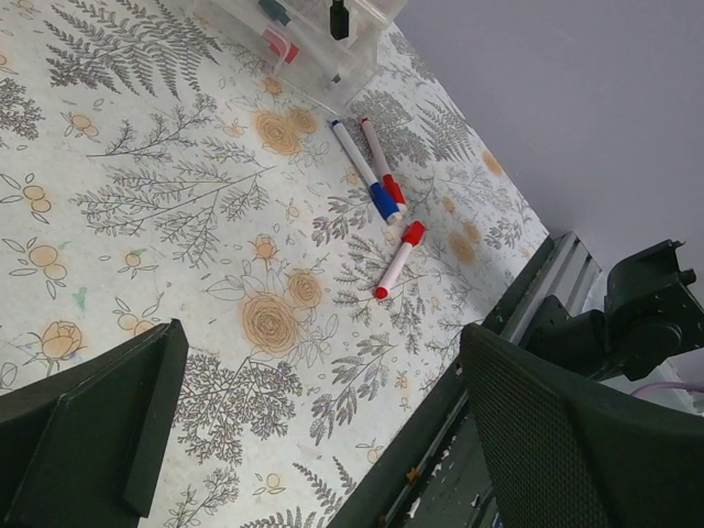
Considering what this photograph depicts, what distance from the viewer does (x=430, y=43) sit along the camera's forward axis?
70.7 centimetres

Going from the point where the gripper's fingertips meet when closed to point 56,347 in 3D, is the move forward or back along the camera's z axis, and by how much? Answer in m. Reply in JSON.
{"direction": "forward", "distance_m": 0.058}

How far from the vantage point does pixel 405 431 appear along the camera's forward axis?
1.062ft

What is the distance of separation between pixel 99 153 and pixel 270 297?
13.3 centimetres

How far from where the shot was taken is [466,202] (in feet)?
1.795

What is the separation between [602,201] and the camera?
2.293 ft

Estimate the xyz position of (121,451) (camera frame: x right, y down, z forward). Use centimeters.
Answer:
(-5.0, 4.1, 9.9)

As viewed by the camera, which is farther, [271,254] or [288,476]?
[271,254]

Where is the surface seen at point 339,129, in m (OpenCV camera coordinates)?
(-0.012, -0.124, 0.437)

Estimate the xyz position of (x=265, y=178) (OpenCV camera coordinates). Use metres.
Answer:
(-0.065, -0.063, 0.351)

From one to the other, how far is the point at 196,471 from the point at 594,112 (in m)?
0.673

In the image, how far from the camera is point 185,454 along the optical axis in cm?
22.2

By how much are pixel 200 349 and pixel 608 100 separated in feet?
2.098

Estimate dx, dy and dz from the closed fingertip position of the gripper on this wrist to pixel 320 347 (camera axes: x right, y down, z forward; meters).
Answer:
(-0.011, 0.034, 0.159)

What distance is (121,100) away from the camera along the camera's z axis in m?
0.298

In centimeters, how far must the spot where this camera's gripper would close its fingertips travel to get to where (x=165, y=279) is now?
14.5

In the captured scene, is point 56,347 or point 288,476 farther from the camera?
point 288,476

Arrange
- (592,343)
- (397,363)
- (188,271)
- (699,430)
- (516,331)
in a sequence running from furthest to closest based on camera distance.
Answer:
(516,331), (592,343), (397,363), (188,271), (699,430)

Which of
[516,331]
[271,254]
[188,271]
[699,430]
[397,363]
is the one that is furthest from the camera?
[516,331]

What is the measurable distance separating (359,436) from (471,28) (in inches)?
24.60

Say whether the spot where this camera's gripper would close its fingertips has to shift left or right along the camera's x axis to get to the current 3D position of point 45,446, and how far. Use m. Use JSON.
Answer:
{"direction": "left", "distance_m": 0.039}

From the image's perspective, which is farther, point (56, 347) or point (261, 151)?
point (261, 151)

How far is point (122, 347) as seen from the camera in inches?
4.53

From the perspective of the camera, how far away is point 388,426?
0.313 metres

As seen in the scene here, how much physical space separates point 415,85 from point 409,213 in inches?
9.68

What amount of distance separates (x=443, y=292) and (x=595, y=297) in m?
0.339

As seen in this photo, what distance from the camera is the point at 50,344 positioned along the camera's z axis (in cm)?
20.6
